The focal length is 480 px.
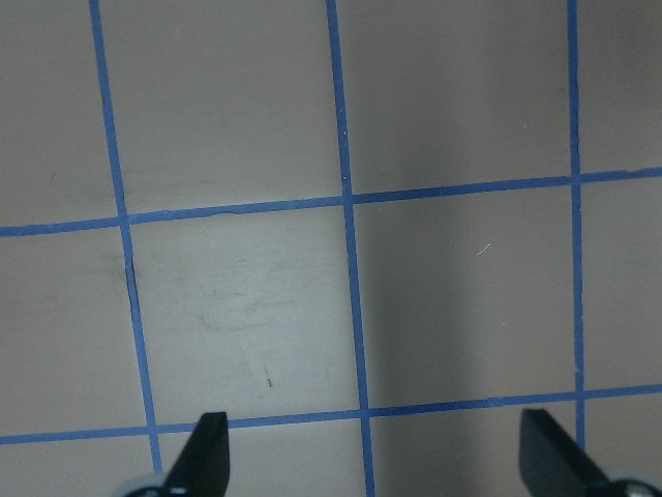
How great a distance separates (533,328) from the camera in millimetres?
525

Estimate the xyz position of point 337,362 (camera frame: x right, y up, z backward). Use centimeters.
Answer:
(0.2, -12.8, -53.3)

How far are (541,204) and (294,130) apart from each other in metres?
0.27

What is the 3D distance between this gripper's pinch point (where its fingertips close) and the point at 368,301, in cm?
36.4

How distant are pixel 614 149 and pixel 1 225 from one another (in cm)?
65.9

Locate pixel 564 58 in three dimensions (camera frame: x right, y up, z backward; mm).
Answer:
(235, 194, -489)

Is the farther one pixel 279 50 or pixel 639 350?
pixel 639 350

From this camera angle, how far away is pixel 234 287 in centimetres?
52.3

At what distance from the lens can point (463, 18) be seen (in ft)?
1.59

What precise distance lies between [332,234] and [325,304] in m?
0.08

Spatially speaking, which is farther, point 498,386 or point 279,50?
point 498,386

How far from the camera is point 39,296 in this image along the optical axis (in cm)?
52.5

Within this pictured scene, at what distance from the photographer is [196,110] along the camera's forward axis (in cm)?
49.9

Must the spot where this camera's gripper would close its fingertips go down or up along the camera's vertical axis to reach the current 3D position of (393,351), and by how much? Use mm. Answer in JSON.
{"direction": "down", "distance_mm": 57}

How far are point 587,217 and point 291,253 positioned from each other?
0.32m

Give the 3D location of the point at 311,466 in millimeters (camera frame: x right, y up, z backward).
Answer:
(-27, -251, -548)

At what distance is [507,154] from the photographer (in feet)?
1.65

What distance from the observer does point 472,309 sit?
523 mm

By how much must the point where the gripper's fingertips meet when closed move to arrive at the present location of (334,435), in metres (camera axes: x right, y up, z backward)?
(-0.013, -0.155, -0.383)

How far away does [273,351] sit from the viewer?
20.93 inches

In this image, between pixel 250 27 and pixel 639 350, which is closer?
pixel 250 27

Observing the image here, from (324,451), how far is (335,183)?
0.30 meters

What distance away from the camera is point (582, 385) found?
0.53m

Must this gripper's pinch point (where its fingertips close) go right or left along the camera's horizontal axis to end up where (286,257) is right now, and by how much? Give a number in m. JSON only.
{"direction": "left", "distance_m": 0.065}

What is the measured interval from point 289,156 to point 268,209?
0.06 m
